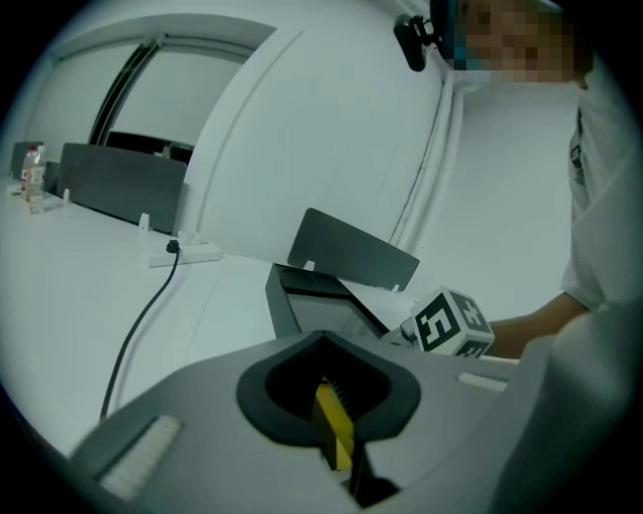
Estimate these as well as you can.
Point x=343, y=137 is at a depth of 58 centimeters.
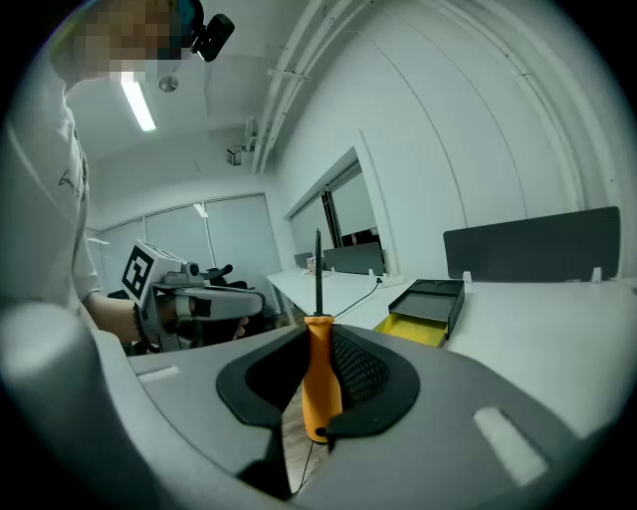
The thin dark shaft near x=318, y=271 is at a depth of 14 centimeters.
